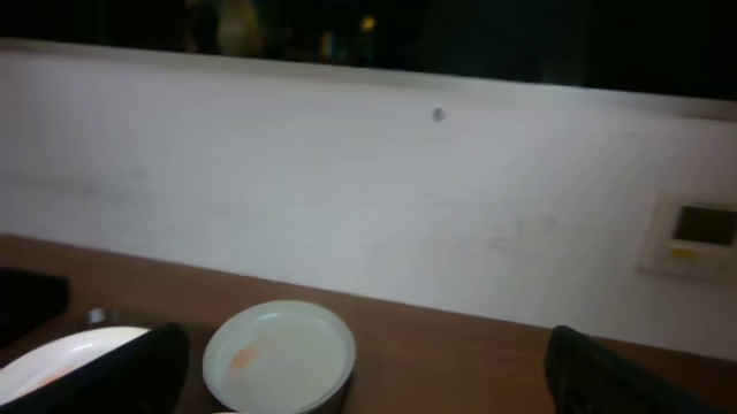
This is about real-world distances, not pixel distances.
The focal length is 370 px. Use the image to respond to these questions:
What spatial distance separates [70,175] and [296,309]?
0.55 meters

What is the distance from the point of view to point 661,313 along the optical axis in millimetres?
593

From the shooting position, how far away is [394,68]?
22.54 inches

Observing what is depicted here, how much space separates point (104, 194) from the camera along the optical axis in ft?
2.39

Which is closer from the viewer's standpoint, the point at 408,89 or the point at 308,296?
the point at 408,89

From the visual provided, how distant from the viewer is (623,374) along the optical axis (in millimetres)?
68

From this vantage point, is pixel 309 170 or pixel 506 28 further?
pixel 309 170

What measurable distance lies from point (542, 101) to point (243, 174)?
1.634 ft

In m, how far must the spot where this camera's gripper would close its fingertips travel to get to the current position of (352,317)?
0.54

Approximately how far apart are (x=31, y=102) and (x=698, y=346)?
1250 mm

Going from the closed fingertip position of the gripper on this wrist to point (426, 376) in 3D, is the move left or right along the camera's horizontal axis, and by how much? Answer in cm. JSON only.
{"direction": "right", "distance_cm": 8.3}

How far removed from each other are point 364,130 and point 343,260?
0.23m

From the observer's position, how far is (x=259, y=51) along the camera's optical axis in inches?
23.74

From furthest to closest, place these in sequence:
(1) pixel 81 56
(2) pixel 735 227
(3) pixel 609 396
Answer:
1. (1) pixel 81 56
2. (2) pixel 735 227
3. (3) pixel 609 396

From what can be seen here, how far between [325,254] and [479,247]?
268mm

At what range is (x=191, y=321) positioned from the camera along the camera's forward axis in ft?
1.86

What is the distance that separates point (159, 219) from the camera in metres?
0.72

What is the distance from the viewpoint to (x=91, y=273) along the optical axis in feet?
2.20

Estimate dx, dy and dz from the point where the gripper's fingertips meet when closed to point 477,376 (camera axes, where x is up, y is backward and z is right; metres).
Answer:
(-0.202, -0.418, 0.155)

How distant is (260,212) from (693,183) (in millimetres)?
678

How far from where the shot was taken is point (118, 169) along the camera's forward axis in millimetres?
708

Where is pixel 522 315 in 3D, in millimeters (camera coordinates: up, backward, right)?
(-189, -638, 270)

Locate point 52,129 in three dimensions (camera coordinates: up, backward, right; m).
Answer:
(0.147, -0.711, -0.601)

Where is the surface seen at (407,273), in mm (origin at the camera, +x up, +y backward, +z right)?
(-119, -656, 74)

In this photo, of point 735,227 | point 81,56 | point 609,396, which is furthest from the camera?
point 81,56

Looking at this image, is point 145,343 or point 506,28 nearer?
point 145,343

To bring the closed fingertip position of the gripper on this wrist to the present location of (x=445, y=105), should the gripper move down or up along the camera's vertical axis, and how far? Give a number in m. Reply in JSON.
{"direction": "up", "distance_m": 0.187}
